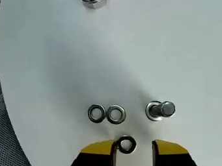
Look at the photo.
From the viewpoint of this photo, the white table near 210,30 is 14 cm away.
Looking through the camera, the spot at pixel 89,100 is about 14 cm away.
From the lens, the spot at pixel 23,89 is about 17 cm away.
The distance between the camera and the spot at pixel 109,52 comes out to 15 cm.
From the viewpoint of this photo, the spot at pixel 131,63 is 15 cm away.
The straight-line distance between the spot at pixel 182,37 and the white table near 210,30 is 5 cm.
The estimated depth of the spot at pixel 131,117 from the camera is 13 cm.
